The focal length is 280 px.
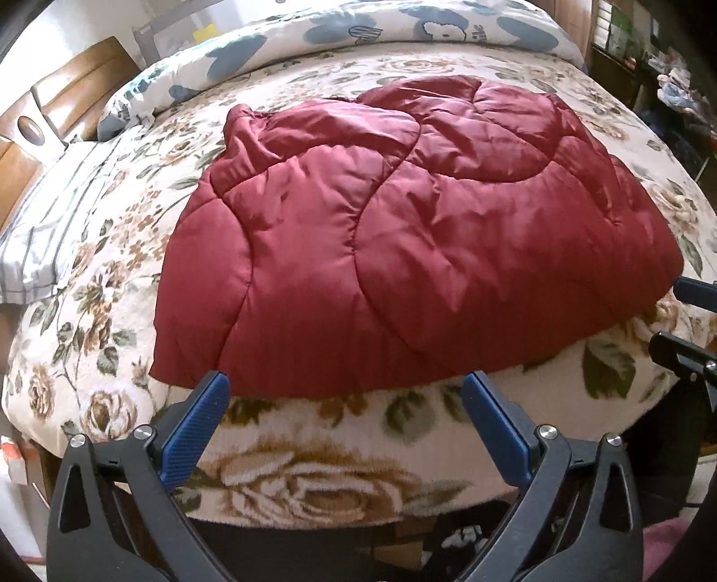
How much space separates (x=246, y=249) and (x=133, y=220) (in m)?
0.411

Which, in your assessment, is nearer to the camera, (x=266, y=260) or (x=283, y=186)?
(x=266, y=260)

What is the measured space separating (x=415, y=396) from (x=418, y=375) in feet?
0.161

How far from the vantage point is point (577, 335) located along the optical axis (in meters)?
0.138

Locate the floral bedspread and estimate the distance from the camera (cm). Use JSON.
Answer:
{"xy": [313, 466], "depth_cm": 17.5}

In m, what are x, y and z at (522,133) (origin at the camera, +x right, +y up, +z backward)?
(0.148, 0.133, -0.165)

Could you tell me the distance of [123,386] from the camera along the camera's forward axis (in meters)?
0.225

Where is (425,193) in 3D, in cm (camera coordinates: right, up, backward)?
(4.8, 5.9, -15.2)

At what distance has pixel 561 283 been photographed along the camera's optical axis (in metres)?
0.122

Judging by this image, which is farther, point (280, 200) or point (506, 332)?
point (280, 200)

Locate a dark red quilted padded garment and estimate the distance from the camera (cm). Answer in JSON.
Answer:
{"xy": [403, 233], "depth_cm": 14.1}

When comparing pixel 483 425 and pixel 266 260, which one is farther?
pixel 266 260

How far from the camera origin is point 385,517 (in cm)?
16.5

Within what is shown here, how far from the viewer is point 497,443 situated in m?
0.072

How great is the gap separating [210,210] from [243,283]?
7.9 cm

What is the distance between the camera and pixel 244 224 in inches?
6.66

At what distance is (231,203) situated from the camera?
7.18 inches

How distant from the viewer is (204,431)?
8.1cm

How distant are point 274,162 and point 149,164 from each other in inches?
20.88
